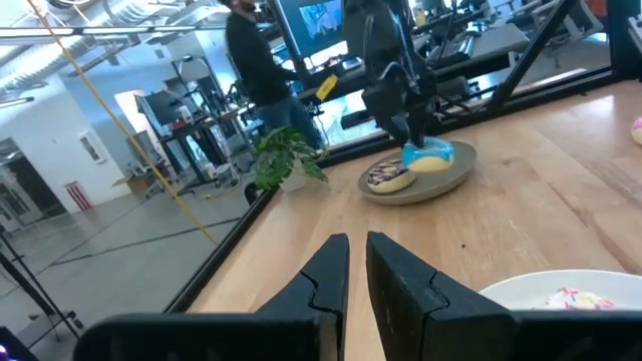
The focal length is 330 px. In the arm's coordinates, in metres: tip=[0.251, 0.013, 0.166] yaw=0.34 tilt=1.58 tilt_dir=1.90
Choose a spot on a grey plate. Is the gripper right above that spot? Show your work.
Grey plate: pixel (431, 185)
Going straight down, the gripper lands: below the image
Gap right in the image ≈ 0.106 m
Gap up in the image ≈ 0.372 m
Image right, in the arm's axes = (cos(yaw), sin(yaw)) = (cos(0.34), sin(0.34)) = (0.943, 0.333)
Image up, in the arm's axes = (-sin(yaw), cos(yaw)) = (-0.333, 0.943)
Move = gap right × image right + gap up × image up = 0.106 × (0.943, 0.333) + 0.372 × (-0.333, 0.943) = (-0.024, 0.386) m
Target = tip + move = (0.251, 0.013) + (-0.024, 0.386) = (0.227, 0.399) m
Distance to move = √((-0.024)² + 0.386²) = 0.387 m
Lined up (within 0.02 m)? 0.387 ≥ 0.02, so no
